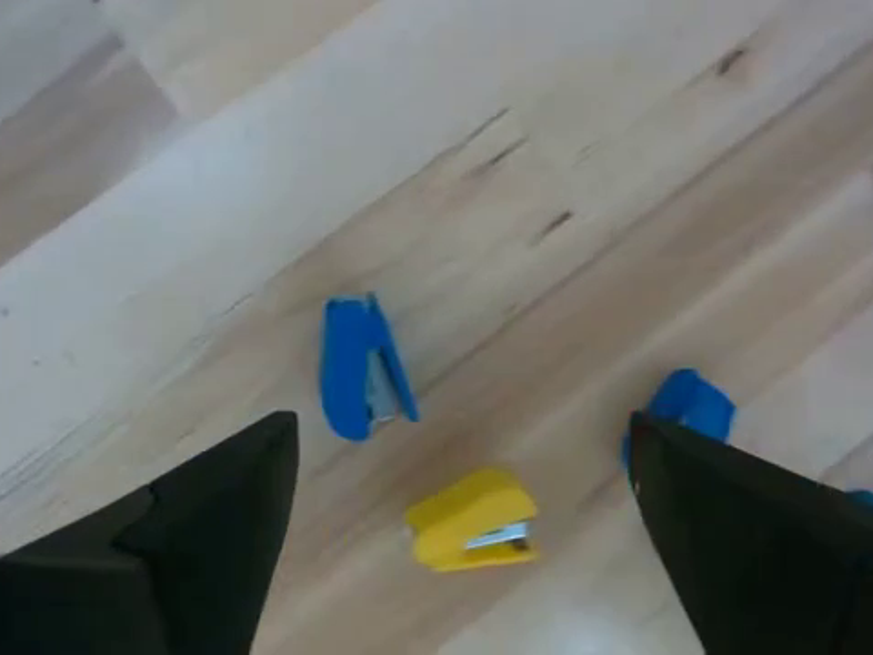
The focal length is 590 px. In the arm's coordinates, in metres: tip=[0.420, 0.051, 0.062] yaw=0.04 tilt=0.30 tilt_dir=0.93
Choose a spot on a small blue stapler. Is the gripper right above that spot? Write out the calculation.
Small blue stapler: at (366, 390)
Going straight down, the gripper lands at: (410, 378)
Gap right in the picture ~ -0.013 m
Gap up in the picture ~ -0.002 m
Picture right, in the arm's axes = (cos(yaw), sin(yaw)) = (cos(0.04), sin(0.04)) = (0.999, 0.040)
Picture up, in the arm's axes = (-sin(yaw), cos(yaw)) = (-0.040, 0.999)
Move = gap right * picture right + gap up * picture up = -0.013 * (0.999, 0.040) + (-0.002) * (-0.040, 0.999) = (-0.013, -0.003) m
New position = tip + move = (0.420, 0.051) + (-0.013, -0.003) = (0.407, 0.048) m
Distance to move = sqrt((-0.013)**2 + (-0.003)**2) = 0.013 m
Lined up (within 0.02 m)? 0.013 < 0.02, so yes
